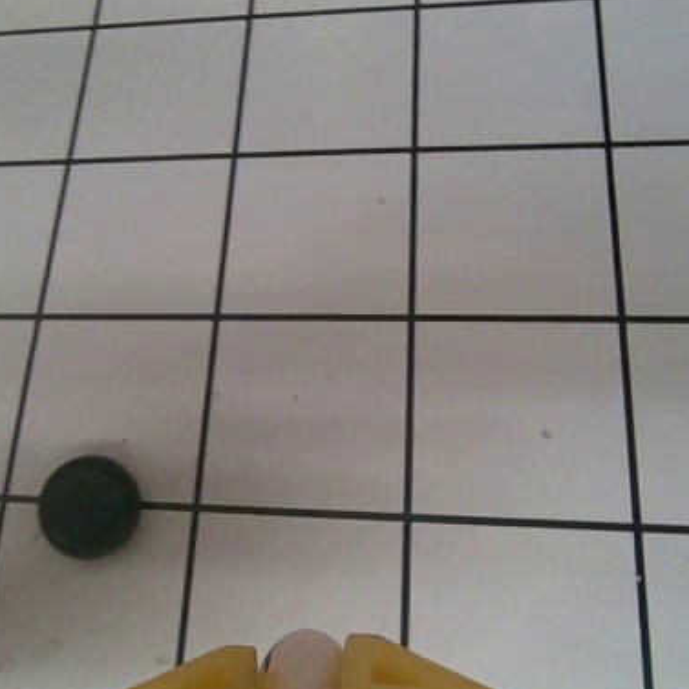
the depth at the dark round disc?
The dark round disc sits about 13.2 inches away.
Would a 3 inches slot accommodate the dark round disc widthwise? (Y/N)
Y.
